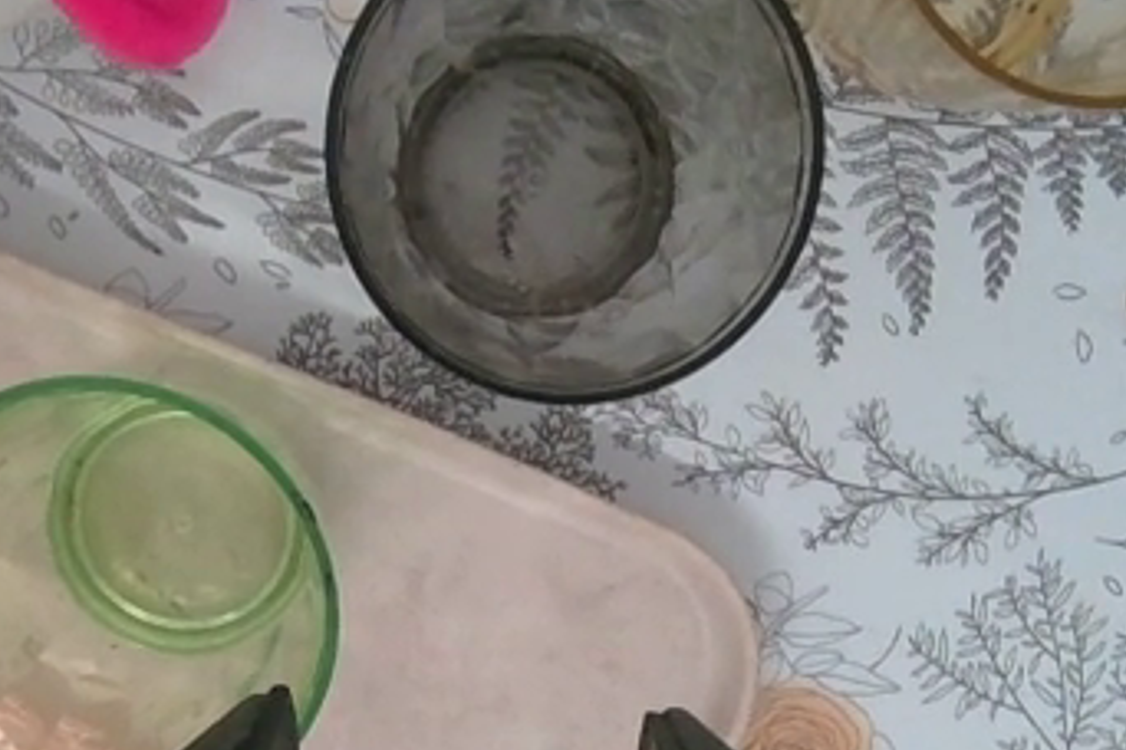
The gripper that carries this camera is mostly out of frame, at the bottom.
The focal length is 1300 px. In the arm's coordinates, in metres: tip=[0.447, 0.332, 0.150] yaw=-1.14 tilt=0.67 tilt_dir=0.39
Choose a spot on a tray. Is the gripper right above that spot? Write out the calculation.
Tray: at (508, 567)
Going straight down, the gripper lands at: (455, 531)
Error right in the image ≈ 0.012 m
Error up in the image ≈ -0.008 m
Image right, in the arm's axes = (cos(yaw), sin(yaw)) = (cos(-1.14), sin(-1.14)) = (0.418, -0.909)
Image up, in the arm's axes = (-sin(yaw), cos(yaw)) = (0.909, 0.418)
Move = error right · image right + error up · image up = 0.012 · (0.418, -0.909) + (-0.008) · (0.909, 0.418) = (-0.002, -0.014) m
Goal = tip + move = (0.447, 0.332) + (-0.002, -0.014) = (0.445, 0.318) m
Length of the move = √((-0.002)² + (-0.014)²) = 0.014 m
Lined up (within 0.02 m)? 0.014 < 0.02, so yes
